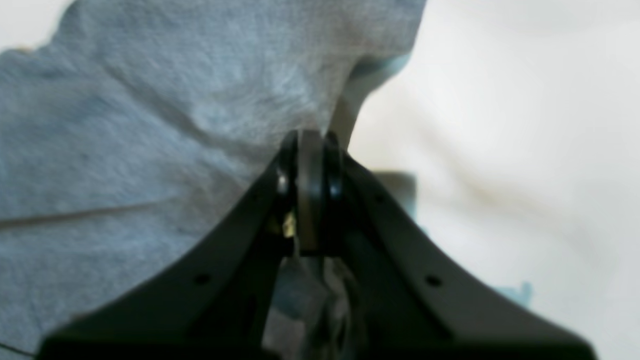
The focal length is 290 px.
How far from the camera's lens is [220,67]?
5.75 inches

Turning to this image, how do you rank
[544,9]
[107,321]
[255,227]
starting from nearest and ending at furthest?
[107,321]
[255,227]
[544,9]

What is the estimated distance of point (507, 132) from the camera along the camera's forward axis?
0.146 meters

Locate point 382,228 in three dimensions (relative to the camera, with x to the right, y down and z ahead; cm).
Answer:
(1.6, 1.2, 7.3)

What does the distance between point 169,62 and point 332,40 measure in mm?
84

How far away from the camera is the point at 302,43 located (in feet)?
0.461

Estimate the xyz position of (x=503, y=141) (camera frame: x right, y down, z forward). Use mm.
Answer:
(93, -19, 147)

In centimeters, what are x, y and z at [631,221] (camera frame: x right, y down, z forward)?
(15.6, 2.1, 14.3)

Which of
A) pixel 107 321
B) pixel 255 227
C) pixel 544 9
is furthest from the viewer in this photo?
pixel 544 9

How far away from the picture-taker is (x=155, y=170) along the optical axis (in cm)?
15.4

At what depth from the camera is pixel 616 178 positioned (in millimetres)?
142

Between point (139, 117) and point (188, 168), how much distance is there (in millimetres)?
38

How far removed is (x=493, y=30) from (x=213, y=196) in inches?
6.45

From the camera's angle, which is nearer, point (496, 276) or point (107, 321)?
point (107, 321)

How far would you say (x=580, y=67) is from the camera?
0.451 feet

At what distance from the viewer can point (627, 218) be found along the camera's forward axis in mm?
143

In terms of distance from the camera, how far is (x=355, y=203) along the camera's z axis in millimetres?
86

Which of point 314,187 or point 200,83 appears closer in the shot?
point 314,187

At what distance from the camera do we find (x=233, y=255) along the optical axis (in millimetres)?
64

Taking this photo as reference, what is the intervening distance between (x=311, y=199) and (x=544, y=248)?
13.7cm

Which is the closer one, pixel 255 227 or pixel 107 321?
pixel 107 321

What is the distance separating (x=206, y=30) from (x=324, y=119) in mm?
76

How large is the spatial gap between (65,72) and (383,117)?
0.570 feet
